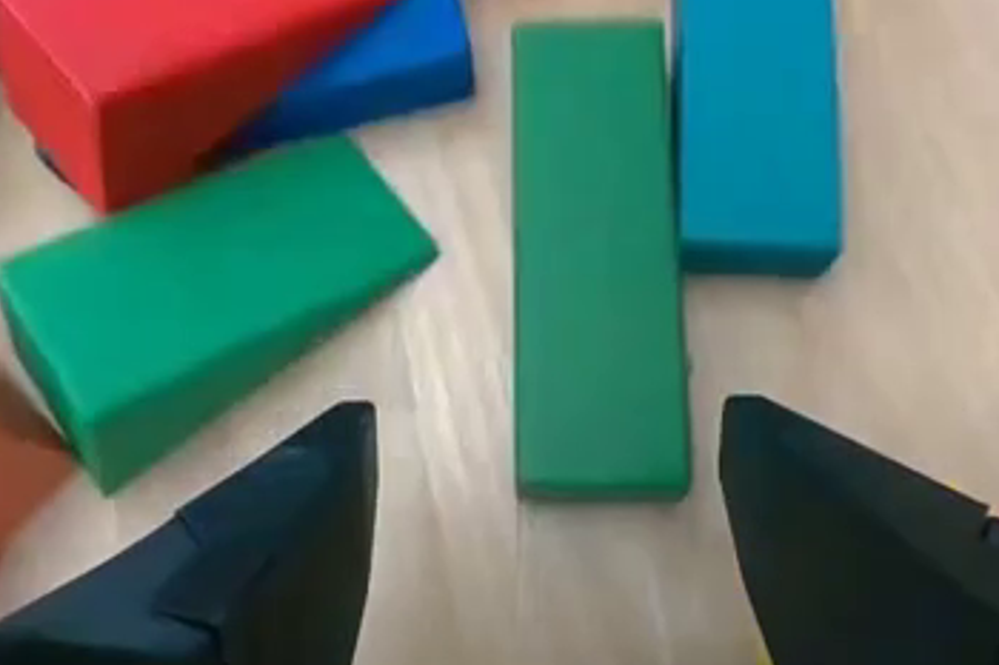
If the photo were rotated 90 degrees clockwise, which would be further left: the teal bar seen at x=752, y=58 or the green wedge seen at x=215, y=301?

the green wedge

A gripper sweeps horizontally across the image from the right edge to the left edge. Which does it pass first, the green bar seen at x=597, y=244 or the teal bar seen at x=752, y=58?

the teal bar

If the robot visits the green wedge seen at x=215, y=301 first and then the green bar seen at x=597, y=244, which way does it travel between them, right or left?

right

After a left-right flip of the image, is the green wedge seen at x=215, y=301 to the left or right of the teal bar seen at x=752, y=58?

right

